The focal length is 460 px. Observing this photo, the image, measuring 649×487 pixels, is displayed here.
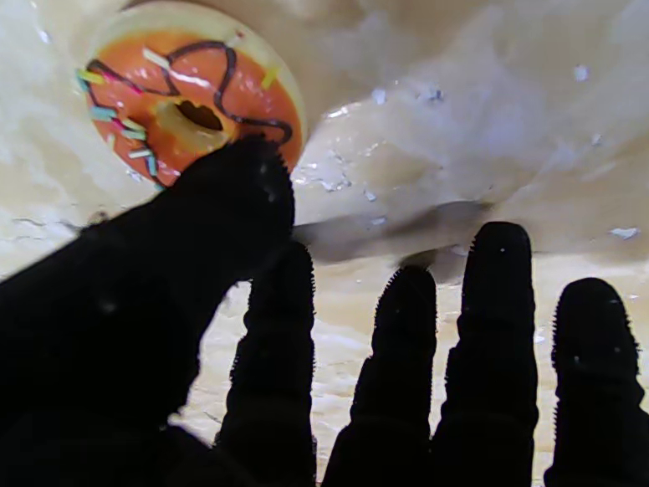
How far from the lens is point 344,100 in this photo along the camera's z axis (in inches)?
4.39

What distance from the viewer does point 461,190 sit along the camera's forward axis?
0.128m

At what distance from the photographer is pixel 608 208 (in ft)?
0.408

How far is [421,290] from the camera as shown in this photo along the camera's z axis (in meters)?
0.145

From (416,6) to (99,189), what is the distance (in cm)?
11.3

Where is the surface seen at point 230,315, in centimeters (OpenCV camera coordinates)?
(-4.3, 3.4, 21.3)

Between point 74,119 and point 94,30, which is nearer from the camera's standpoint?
point 94,30

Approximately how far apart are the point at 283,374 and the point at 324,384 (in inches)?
6.01

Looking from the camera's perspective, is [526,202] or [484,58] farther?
[526,202]

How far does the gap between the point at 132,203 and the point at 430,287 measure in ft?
0.337

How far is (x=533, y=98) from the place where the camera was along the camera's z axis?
0.338ft

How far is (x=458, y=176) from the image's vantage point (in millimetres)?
124

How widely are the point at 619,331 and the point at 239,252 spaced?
0.096 metres

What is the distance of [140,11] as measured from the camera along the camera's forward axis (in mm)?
96

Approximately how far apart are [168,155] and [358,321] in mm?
113

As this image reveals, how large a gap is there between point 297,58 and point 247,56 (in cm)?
1.3

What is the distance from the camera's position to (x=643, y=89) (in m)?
0.096

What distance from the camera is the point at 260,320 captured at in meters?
0.129

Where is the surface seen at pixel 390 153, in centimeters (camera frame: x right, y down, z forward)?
(1.8, -2.4, 12.2)

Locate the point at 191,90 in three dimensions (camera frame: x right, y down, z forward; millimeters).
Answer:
(-28, -32, 100)

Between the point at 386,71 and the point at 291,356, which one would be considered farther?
the point at 291,356
